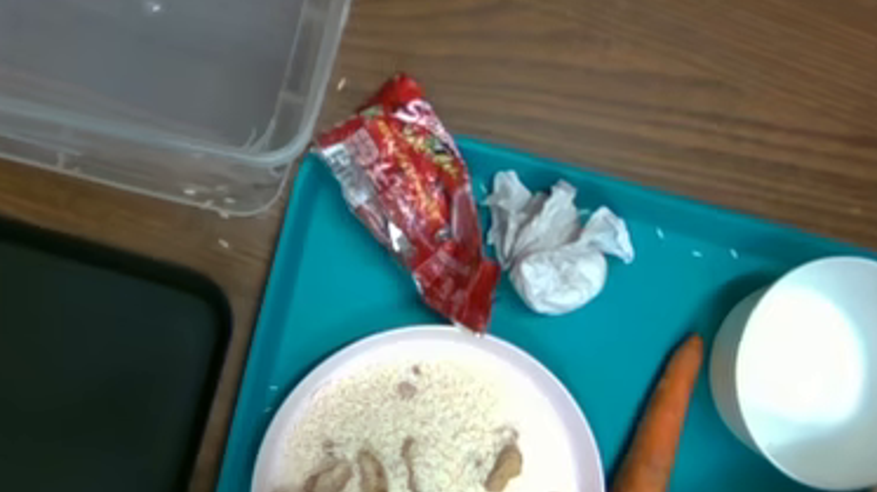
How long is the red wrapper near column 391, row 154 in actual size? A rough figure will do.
close to 12 cm

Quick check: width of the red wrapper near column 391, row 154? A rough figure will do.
Roughly 6 cm.

